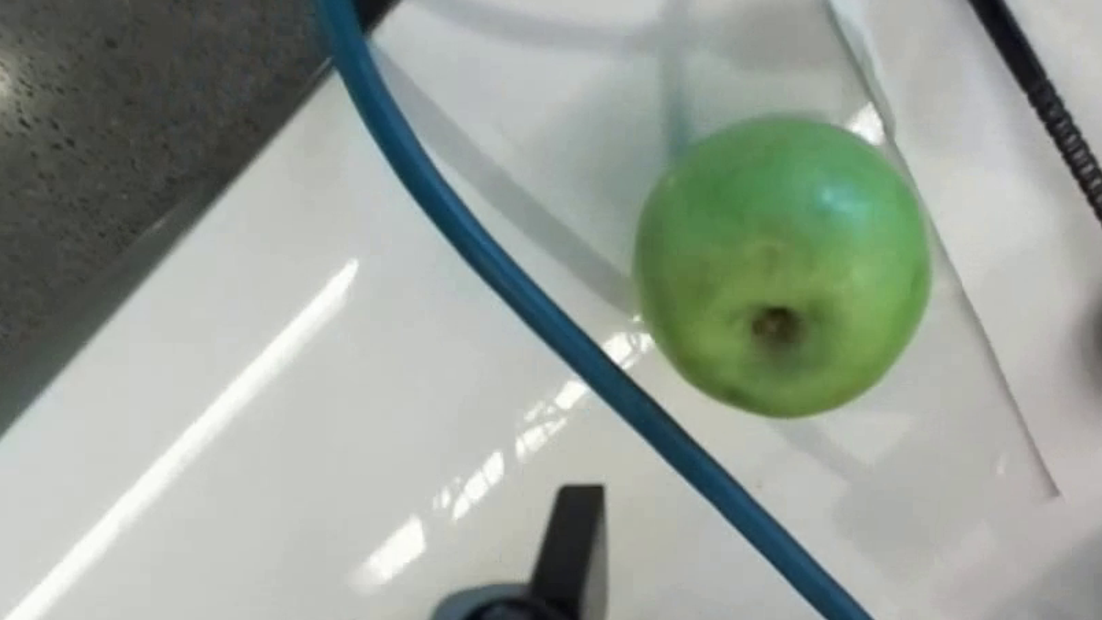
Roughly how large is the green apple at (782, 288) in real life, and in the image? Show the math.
True span ≈ 6.7 cm
Endpoints: (782, 118), (782, 416)
Span in the image = 416 − 118 = 298 px
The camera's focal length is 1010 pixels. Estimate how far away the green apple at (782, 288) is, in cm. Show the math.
Depth = focal length × true span ÷ span in the image = 1010 × 6.7 ÷ 298 = 22.7 cm
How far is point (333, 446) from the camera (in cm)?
29.5
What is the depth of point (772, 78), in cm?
25.7
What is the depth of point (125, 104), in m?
1.076
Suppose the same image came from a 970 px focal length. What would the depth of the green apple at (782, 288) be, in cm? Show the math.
Depth = focal length × true span ÷ span in the image = 970 × 6.7 ÷ 298 = 21.8 cm
